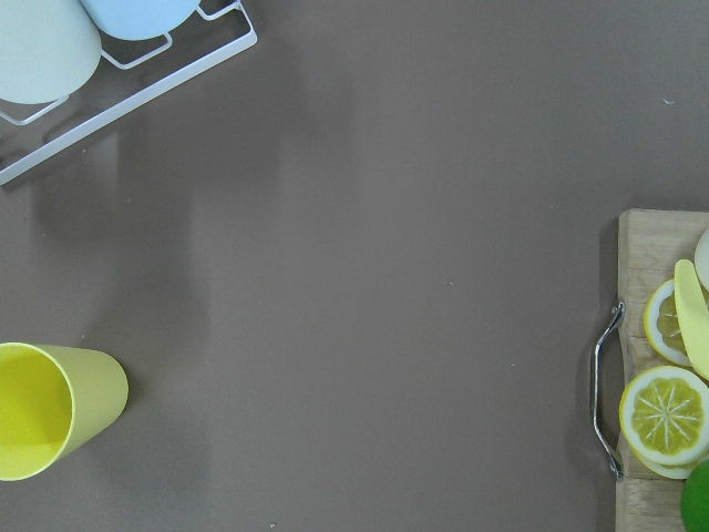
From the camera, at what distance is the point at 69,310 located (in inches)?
14.79

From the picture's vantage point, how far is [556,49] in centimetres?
37.1

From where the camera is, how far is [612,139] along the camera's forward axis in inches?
14.28

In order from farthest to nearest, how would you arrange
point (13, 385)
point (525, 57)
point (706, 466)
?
point (525, 57) → point (13, 385) → point (706, 466)

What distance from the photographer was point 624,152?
0.36m

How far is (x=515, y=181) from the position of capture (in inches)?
14.34

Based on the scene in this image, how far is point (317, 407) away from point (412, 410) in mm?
66

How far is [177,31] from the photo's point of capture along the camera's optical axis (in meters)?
0.39

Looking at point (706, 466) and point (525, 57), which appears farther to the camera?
point (525, 57)

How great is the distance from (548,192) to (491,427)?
168 mm

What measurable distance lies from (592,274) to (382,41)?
0.22 m

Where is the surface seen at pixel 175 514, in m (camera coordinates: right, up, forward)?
(-0.125, -0.171, 0.357)

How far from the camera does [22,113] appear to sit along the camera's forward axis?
1.284 feet

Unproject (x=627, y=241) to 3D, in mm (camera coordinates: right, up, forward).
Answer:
(181, 19, 341)

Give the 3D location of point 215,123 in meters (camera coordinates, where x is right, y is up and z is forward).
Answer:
(-0.103, 0.108, 0.382)

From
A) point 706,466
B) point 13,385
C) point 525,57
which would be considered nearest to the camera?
point 706,466

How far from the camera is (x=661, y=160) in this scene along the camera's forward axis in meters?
0.36

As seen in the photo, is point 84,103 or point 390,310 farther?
point 84,103

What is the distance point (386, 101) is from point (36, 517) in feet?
1.27

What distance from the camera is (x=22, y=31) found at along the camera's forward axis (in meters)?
0.27

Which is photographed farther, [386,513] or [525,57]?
[525,57]

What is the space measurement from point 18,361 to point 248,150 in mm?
207

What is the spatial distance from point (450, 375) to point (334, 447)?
94mm
